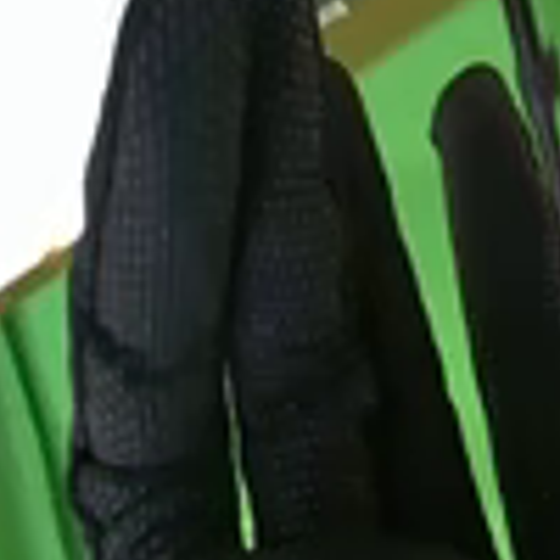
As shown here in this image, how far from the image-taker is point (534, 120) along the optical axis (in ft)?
1.594

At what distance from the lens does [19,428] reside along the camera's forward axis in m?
1.355

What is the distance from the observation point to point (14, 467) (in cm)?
135.0

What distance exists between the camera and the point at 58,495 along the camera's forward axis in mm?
1347
